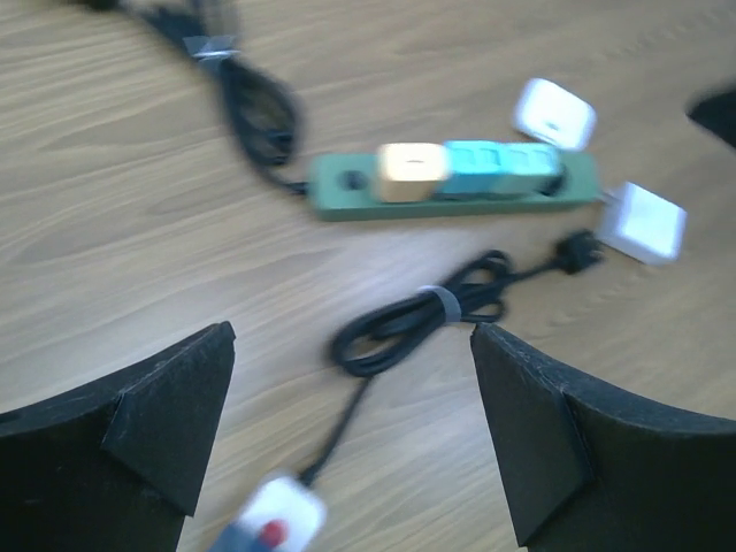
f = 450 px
Q: Pick the item nearer the photo's right edge: the white charger seen at [642, 224] or the green power strip seen at [340, 177]?
A: the white charger
Q: Sweeping the white charger seen at [642, 224] away from the green power strip seen at [340, 177] means moving it which way in the image, left or right?
A: right
